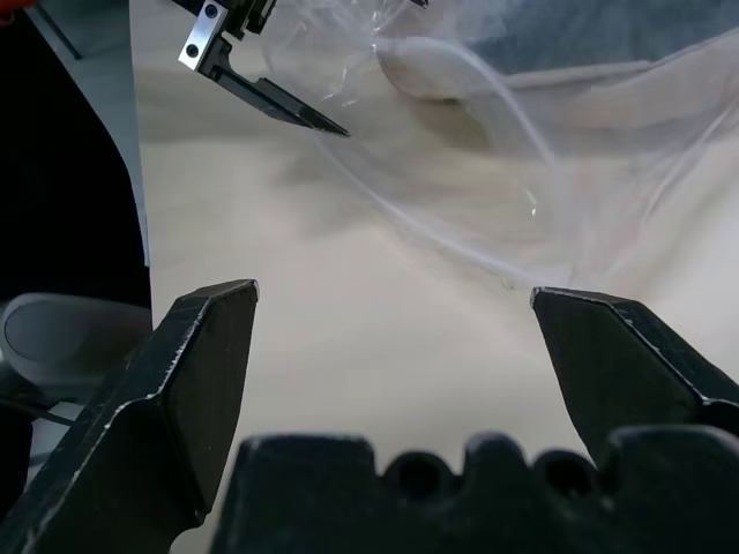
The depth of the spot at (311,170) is 11 inches.
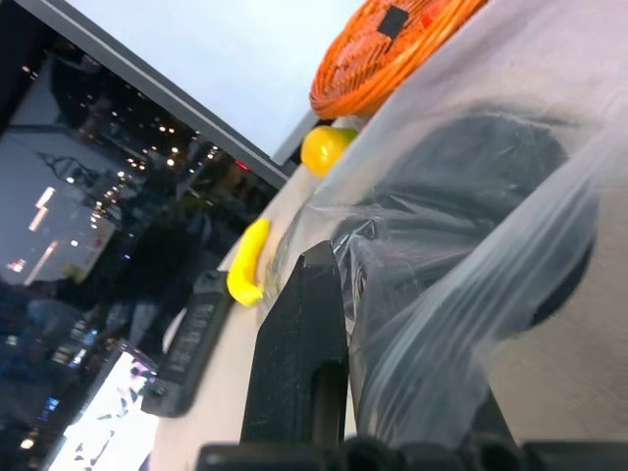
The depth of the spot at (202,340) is 20 inches.
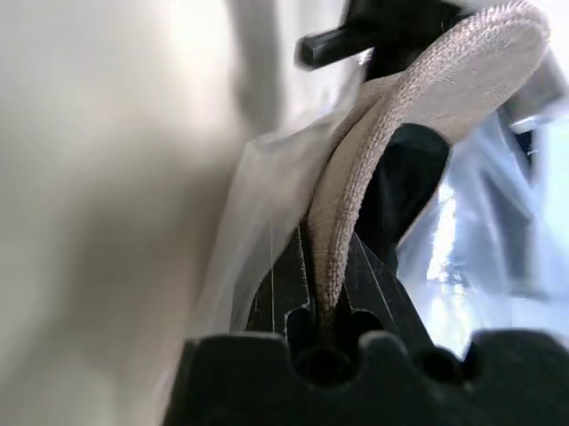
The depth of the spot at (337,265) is 3 inches.
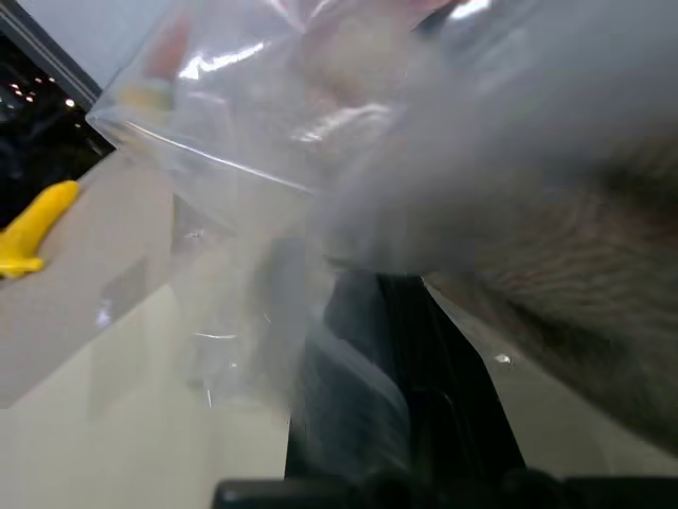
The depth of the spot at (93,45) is 26 inches.
